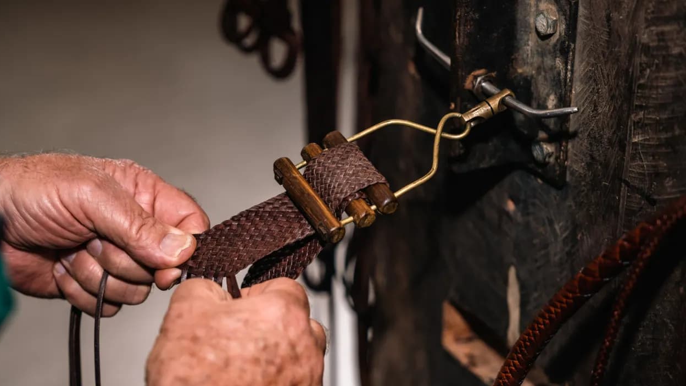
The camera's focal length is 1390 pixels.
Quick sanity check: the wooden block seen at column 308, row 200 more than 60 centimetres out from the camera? Yes
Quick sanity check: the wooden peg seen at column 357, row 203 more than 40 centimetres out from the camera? Yes
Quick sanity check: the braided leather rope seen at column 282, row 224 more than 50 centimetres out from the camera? Yes
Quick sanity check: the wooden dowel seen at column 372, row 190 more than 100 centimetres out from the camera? No
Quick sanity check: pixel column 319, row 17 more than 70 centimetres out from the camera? Yes
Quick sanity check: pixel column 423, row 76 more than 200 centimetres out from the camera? No
